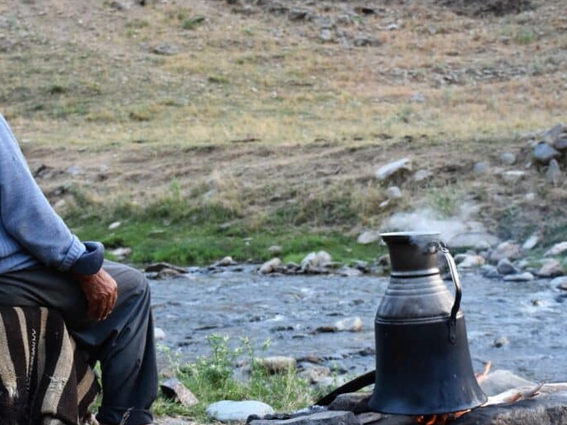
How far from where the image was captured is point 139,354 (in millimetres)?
3995

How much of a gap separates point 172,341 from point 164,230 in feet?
16.9

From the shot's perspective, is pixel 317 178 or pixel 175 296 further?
pixel 317 178

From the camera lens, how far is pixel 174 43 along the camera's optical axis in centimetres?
2719

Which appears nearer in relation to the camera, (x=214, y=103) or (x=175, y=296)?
(x=175, y=296)

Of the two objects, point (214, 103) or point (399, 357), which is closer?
point (399, 357)

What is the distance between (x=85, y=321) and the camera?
3840 mm

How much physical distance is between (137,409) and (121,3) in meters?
27.5

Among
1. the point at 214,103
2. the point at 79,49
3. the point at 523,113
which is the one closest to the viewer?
the point at 523,113

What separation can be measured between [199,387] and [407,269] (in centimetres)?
202

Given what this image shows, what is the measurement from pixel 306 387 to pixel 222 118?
15.0 metres

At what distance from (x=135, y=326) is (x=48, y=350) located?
381 millimetres

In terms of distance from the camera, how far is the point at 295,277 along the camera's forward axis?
36.3 ft

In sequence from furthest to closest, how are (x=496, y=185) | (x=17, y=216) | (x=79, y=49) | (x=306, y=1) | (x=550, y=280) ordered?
(x=306, y=1) → (x=79, y=49) → (x=496, y=185) → (x=550, y=280) → (x=17, y=216)

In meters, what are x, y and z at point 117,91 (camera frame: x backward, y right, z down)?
(-23.00, -3.77, -2.75)

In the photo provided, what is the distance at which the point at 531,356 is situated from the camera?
23.1ft

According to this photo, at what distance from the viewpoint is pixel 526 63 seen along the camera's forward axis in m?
24.6

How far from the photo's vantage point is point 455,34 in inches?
1138

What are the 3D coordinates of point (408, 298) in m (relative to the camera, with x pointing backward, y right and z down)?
(-3.88, 0.47, 0.32)

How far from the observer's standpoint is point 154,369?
4.08 meters

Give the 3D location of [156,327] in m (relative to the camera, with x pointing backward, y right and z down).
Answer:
(-8.59, -1.07, 0.97)

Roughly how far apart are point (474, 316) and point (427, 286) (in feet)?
15.6

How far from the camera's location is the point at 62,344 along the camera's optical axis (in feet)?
12.2
